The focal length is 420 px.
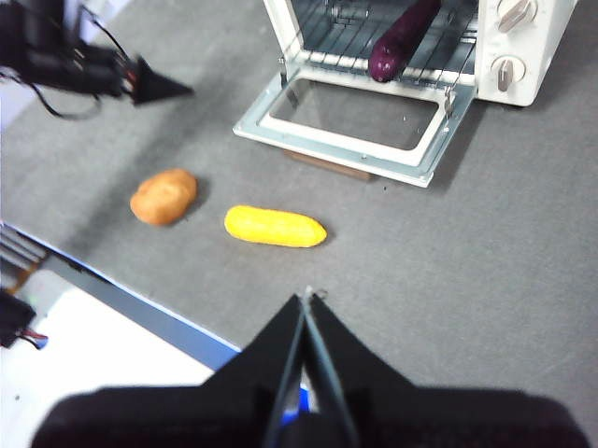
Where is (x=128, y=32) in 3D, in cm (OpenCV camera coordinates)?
(-37.9, -40.6, 90.0)

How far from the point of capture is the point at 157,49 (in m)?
0.838

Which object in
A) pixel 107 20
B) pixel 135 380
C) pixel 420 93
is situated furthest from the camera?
pixel 107 20

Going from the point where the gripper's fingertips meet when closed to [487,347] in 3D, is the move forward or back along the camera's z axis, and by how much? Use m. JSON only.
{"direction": "forward", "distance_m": 0.278}

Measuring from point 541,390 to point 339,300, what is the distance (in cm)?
20.9

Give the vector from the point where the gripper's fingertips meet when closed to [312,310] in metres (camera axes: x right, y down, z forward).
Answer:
(0.002, -0.002, -0.018)

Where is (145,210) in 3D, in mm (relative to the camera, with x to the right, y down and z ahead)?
(-215, -16, 563)

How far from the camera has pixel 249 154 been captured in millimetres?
631

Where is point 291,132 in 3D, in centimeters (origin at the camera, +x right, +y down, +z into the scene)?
(-2.1, -12.3, 57.0)

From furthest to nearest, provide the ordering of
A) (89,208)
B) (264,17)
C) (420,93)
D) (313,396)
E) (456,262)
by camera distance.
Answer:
1. (264,17)
2. (89,208)
3. (420,93)
4. (456,262)
5. (313,396)

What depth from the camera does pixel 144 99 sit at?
1.865 feet

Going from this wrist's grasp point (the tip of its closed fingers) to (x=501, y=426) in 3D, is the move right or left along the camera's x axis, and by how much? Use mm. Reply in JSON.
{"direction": "right", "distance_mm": 25}

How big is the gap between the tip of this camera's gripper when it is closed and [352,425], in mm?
66

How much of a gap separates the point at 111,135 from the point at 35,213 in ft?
0.577

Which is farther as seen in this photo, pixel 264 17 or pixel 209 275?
pixel 264 17

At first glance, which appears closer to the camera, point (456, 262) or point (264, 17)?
point (456, 262)

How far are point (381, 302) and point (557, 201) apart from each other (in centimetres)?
22.5

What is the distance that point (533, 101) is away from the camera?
504 mm

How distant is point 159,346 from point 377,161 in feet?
1.129

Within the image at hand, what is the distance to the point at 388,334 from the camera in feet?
1.453

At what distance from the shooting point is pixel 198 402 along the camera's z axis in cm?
5.5

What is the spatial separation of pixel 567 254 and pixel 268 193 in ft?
1.183

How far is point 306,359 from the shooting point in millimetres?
113

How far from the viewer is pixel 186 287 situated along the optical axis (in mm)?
540

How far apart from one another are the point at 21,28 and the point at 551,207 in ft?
1.931

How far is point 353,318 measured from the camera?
1.513ft

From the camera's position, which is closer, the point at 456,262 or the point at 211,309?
the point at 456,262
